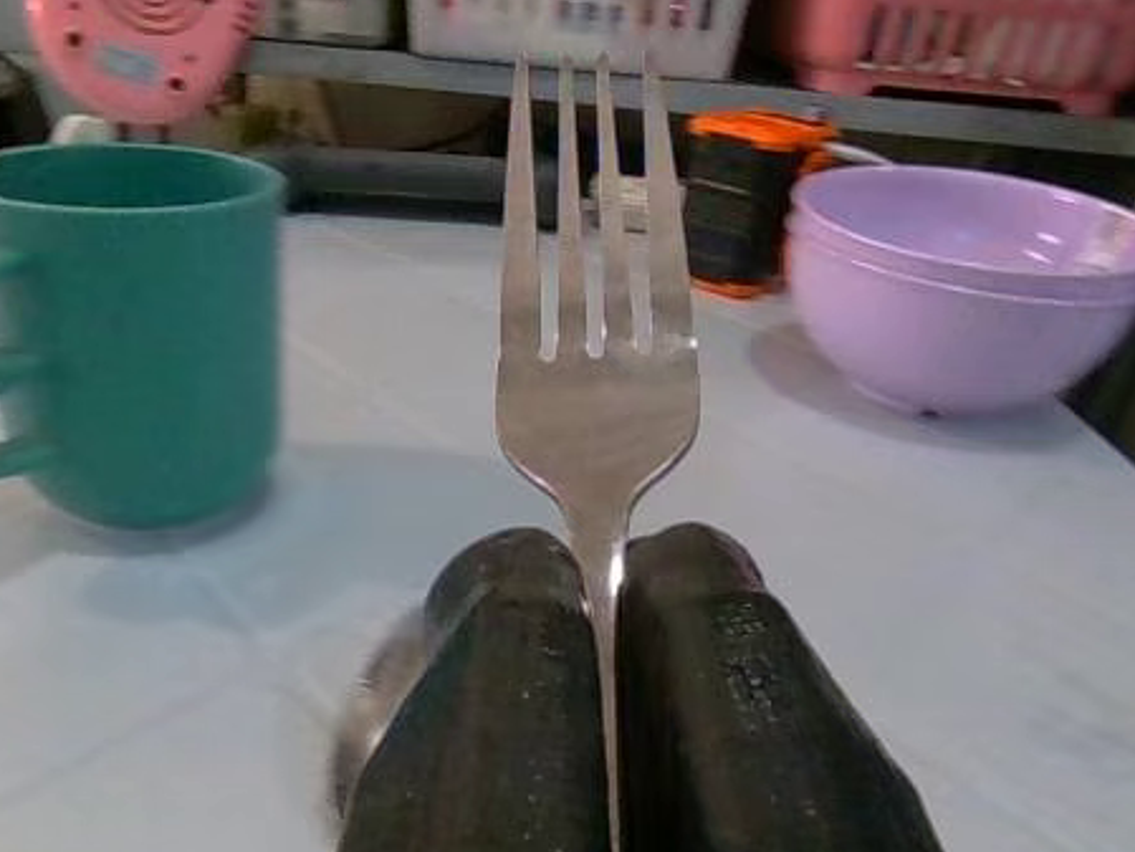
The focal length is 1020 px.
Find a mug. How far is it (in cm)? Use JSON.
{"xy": [117, 259], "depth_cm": 23.2}
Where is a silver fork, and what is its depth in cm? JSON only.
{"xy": [595, 423], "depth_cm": 11.5}
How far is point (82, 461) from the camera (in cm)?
25.7
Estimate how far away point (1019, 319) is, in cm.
36.1
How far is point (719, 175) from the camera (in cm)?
50.5
